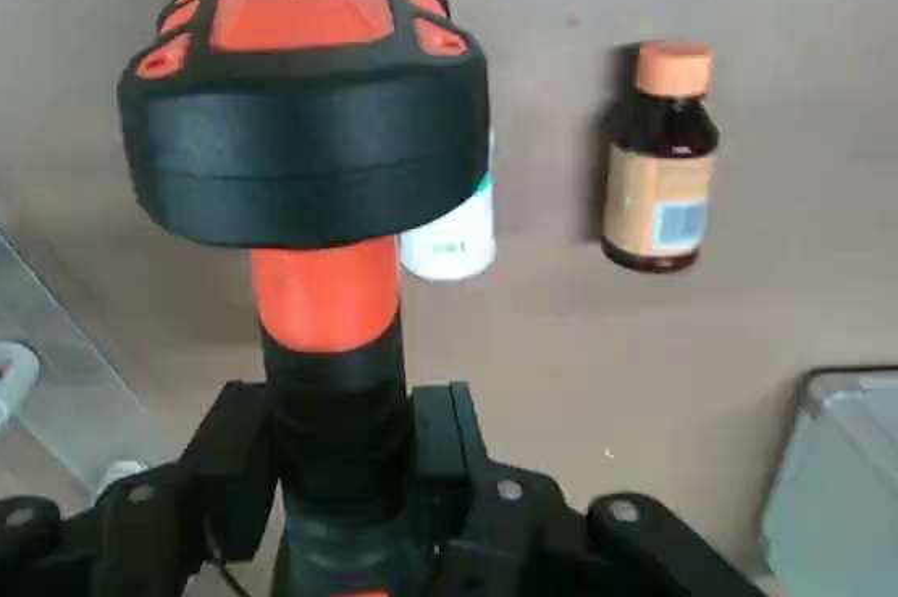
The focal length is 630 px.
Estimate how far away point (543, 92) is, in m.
0.289
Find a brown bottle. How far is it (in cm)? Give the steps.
Position in the image: (666, 141)
Edges: (646, 269), (679, 44)
Apparent span = sqrt((679 - 646)**2 + (269 - 44)**2) = 227 px
Real span ~ 10.0 cm
Distance = focal length * real span / apparent span = 630 * 10.0 / 227 = 27.8 cm
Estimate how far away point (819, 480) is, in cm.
35.9
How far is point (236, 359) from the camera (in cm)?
36.0
